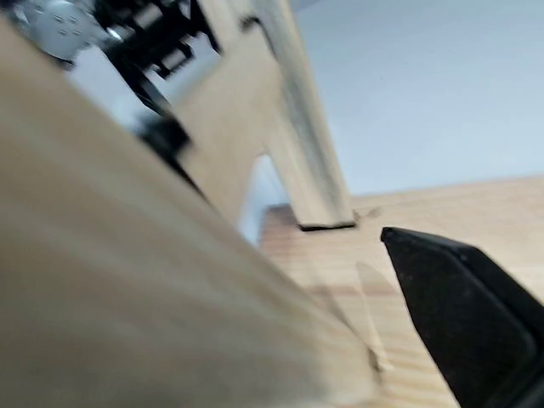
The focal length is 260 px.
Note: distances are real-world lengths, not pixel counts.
Checking: how far is point (242,312) from point (307,234)? Roughly is fine. Don't use digits.
six inches
Find the distance between point (129,244) and the camera. Roughly is fine. Don't use digits.
two inches
What depth would a depth sensor at the camera report for point (313,246)? Roughly is fine. Don't use digits.
eight inches
Please tell me the depth of point (307,234) as seen from the camera. Roughly is fine. Don't use digits.
eight inches
